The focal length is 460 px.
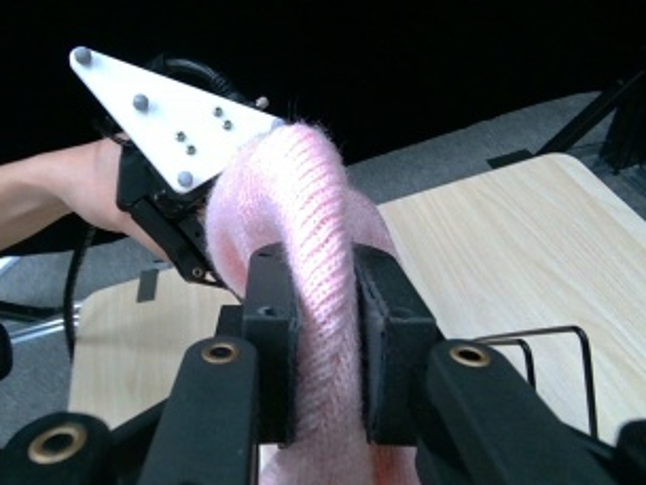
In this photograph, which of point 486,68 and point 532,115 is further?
point 532,115

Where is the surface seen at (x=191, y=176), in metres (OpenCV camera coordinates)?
(-0.055, -0.028, 0.189)

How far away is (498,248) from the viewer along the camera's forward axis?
0.486m

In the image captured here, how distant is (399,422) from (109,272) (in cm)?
146.4

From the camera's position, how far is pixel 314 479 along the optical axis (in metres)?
0.081

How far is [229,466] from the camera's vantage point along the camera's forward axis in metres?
0.048

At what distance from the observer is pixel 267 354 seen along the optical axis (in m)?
0.076

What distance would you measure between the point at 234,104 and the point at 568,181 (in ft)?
1.489

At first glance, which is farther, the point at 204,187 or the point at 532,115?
the point at 532,115

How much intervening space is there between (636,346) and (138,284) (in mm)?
483

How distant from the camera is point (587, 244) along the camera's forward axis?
0.476 metres

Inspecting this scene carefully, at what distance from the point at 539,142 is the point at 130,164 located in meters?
1.468

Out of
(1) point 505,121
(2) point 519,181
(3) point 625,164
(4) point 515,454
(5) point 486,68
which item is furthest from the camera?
(1) point 505,121

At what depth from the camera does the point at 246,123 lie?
199mm

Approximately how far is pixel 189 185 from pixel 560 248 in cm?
40.7

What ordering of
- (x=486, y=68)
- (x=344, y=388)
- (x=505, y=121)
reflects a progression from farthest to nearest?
(x=505, y=121) → (x=486, y=68) → (x=344, y=388)

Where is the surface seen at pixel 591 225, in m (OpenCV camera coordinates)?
(0.266, -0.017, 0.491)

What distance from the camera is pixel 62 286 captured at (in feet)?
4.535

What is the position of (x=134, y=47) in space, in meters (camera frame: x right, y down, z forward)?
(-0.409, -0.423, 0.957)

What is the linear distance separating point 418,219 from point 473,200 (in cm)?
6.5

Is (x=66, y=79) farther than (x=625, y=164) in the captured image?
No

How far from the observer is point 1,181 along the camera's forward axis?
286mm

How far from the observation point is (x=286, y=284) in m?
0.086
